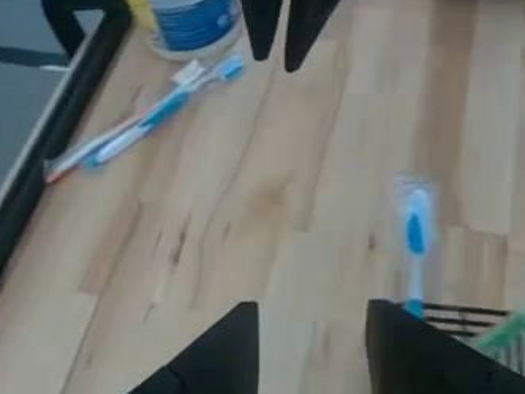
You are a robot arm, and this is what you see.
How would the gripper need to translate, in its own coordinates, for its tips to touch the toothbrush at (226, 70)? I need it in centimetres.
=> Move 5.5 cm left, 3.2 cm up and 43.2 cm forward.
